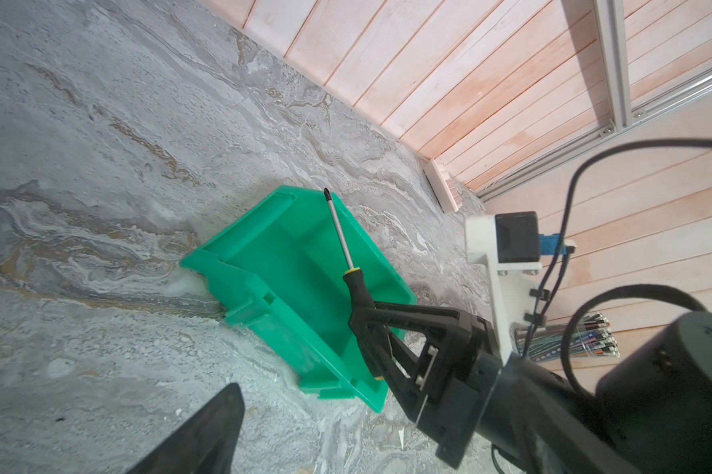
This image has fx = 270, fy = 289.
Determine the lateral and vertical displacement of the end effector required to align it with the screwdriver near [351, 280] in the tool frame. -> Left: 2.2 centimetres, down: 3.8 centimetres.
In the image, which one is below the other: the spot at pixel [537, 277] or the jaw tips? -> The jaw tips.
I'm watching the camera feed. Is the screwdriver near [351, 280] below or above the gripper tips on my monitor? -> Above.
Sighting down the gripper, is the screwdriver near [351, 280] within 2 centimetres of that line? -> No.
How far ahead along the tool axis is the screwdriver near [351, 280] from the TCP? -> 11.3 centimetres.
